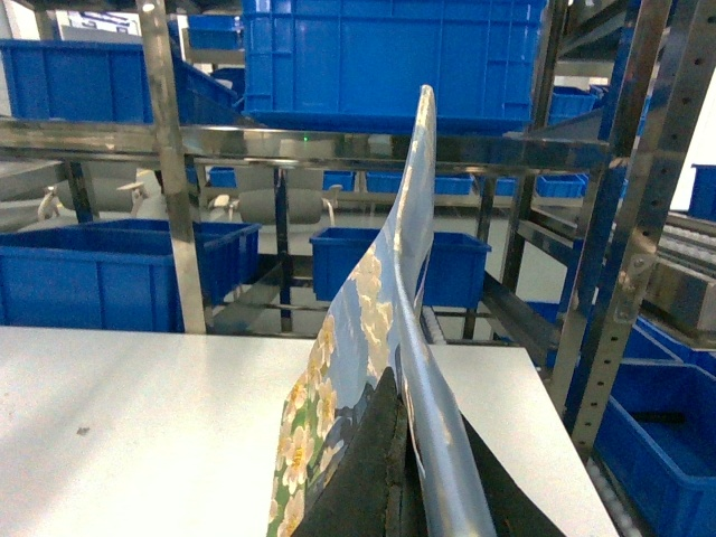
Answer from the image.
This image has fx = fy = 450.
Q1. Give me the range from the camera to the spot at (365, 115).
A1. About 62.5 cm.

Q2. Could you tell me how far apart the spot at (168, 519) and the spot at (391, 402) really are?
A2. About 48.2 cm.

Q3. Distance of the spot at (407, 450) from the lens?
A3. About 7.4 cm.

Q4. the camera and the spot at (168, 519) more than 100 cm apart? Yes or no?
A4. No.

